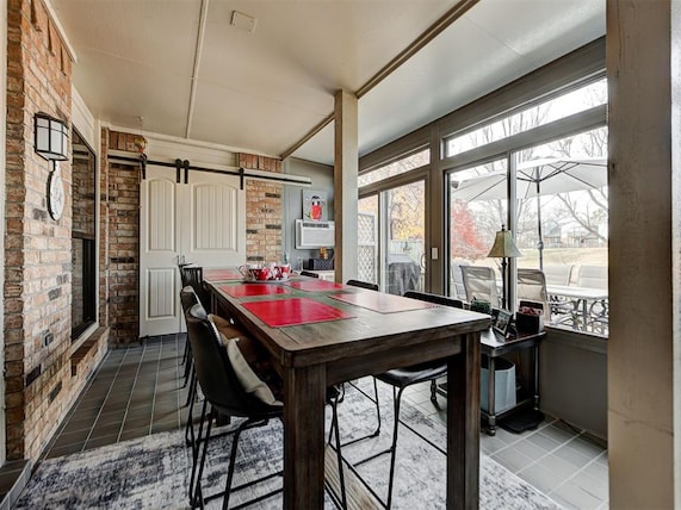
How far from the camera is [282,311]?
1326 millimetres

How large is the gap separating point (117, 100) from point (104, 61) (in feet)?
2.60

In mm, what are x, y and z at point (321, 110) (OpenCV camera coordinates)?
(-201, -1581, 3403)

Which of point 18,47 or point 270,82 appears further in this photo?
point 270,82

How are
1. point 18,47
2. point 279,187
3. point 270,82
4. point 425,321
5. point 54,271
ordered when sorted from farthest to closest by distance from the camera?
1. point 279,187
2. point 270,82
3. point 54,271
4. point 18,47
5. point 425,321

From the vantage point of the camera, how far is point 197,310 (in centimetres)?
122

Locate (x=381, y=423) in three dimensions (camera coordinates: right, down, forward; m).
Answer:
(0.28, 1.16, 2.13)

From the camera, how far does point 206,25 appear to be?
2165 mm

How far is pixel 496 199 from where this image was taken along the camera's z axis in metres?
2.82

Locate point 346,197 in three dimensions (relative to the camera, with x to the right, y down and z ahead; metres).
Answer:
(0.06, -0.57, 3.04)

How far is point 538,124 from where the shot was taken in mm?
2438

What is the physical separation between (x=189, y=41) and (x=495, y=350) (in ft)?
10.1

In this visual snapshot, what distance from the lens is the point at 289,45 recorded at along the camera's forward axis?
2.34 meters

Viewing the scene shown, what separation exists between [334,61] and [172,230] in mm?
3062

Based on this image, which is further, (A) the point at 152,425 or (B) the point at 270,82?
(B) the point at 270,82

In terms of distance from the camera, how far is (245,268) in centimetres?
262

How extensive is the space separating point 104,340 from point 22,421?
2141 millimetres

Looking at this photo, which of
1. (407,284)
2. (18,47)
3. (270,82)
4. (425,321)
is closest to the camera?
(425,321)

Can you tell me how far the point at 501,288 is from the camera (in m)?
2.70

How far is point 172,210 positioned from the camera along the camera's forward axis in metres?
4.26

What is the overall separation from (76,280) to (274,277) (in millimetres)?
2222

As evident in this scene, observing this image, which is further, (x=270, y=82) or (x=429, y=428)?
(x=270, y=82)

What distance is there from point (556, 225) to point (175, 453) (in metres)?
3.07
